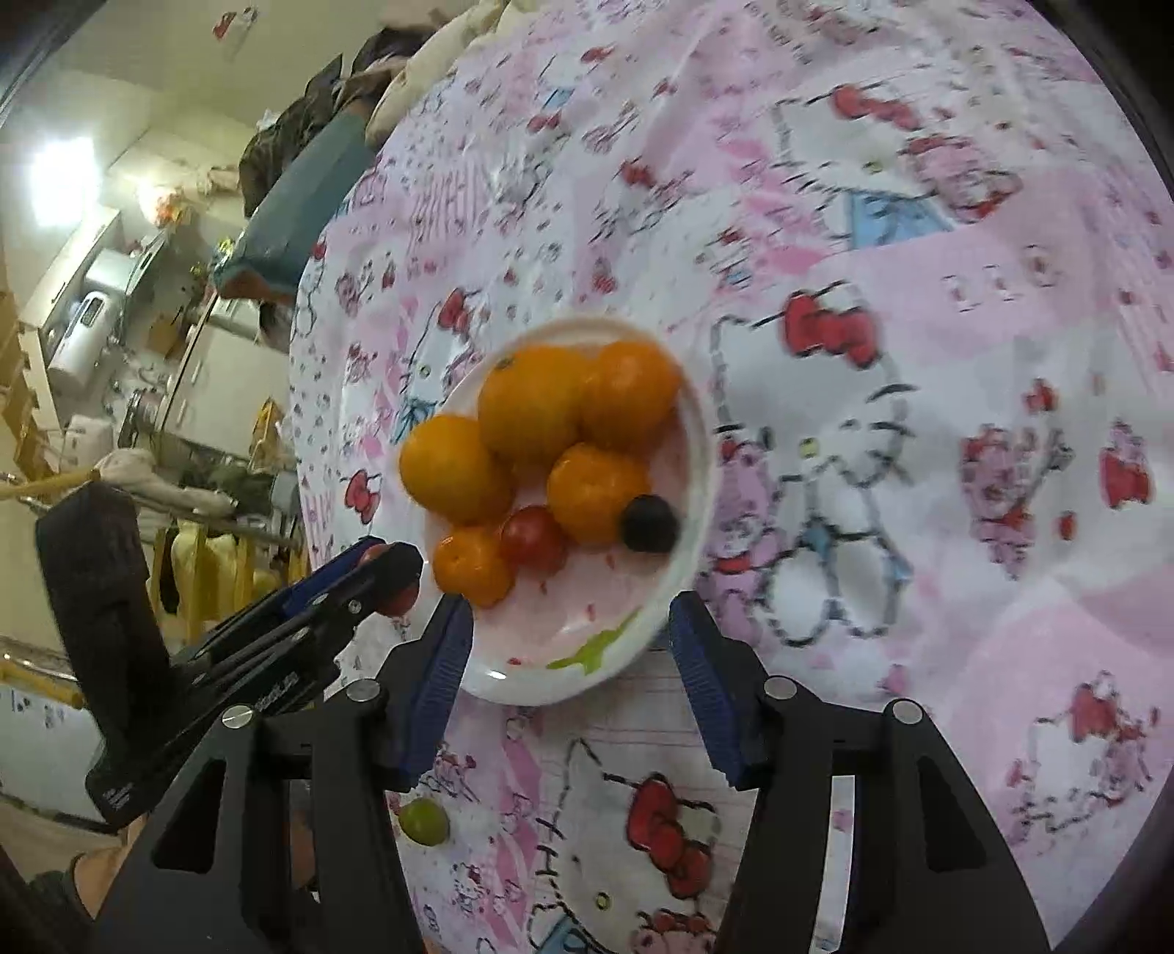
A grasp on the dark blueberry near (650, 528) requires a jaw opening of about 0.02m.
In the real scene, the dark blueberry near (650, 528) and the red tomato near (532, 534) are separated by 0.06m, point to point.
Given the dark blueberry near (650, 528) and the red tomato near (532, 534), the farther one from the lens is the red tomato.
